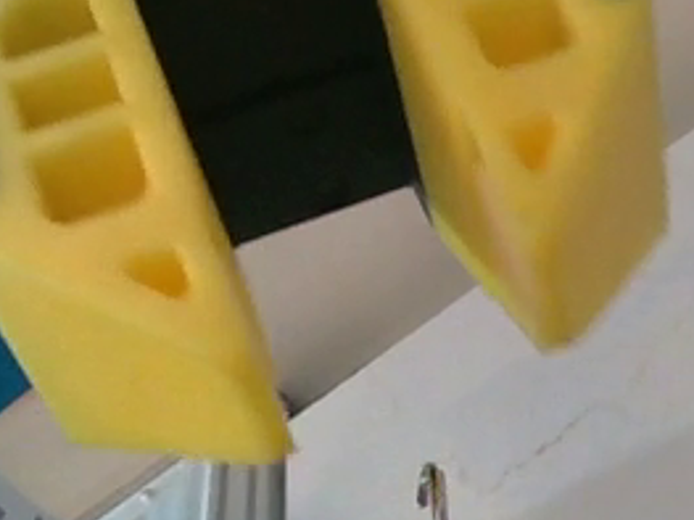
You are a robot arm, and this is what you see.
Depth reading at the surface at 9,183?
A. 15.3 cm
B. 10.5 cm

B

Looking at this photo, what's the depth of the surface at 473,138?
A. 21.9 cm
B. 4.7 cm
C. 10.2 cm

C

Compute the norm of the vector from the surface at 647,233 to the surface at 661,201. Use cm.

0.4 cm

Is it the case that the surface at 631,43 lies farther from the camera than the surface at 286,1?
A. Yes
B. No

B

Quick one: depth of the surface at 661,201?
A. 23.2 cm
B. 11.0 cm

B

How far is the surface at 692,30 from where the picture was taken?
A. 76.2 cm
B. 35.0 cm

A

